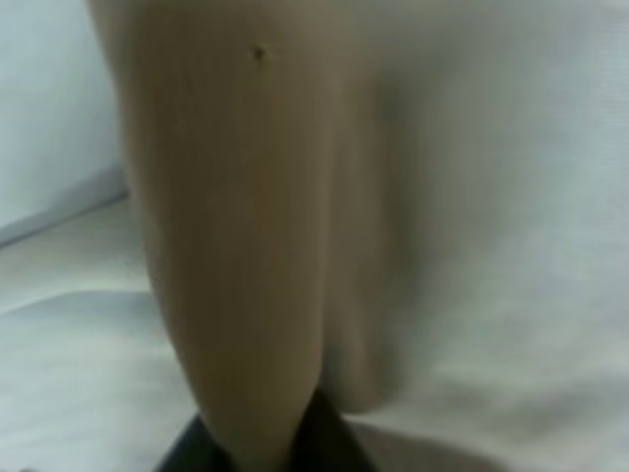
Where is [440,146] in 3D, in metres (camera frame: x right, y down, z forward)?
(0.030, -0.022, 0.136)

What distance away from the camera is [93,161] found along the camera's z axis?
0.131 metres

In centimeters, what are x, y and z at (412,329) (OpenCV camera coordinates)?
(2.6, 2.4, 15.1)

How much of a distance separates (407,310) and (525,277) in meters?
0.031

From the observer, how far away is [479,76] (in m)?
0.131

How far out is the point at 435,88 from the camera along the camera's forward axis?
13.2cm

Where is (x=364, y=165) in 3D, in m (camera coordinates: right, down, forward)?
(0.012, -0.017, 0.137)

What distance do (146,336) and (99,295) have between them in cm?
1.7

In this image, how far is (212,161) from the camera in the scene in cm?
13.1

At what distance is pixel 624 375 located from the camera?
15.9 cm

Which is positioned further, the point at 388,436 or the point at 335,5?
the point at 388,436

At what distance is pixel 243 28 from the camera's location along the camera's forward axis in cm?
12.2

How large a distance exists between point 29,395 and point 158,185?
7.4 centimetres

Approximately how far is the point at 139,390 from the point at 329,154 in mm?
84

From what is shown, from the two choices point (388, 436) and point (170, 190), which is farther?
point (388, 436)

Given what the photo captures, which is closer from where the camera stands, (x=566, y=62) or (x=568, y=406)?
(x=566, y=62)

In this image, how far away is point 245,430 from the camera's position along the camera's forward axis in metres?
0.076

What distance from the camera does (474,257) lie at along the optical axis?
0.144m

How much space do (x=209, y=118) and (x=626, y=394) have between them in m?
0.135

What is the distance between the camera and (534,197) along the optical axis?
0.461ft
